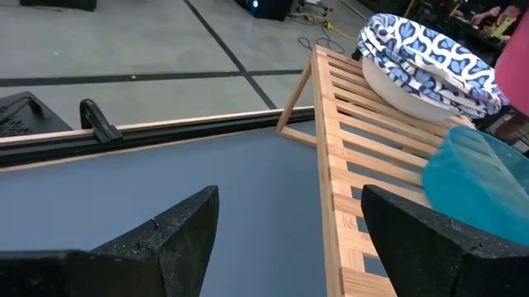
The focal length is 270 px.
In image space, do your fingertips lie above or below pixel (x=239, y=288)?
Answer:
Above
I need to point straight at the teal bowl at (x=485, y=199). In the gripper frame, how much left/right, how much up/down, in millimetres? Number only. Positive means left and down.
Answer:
[-146, 42]
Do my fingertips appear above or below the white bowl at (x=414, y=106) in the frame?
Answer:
Below
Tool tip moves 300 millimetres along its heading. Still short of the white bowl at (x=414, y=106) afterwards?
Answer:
No
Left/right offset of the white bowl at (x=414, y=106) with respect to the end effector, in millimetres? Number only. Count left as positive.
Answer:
-162
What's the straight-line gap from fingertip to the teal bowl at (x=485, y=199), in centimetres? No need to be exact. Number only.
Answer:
17
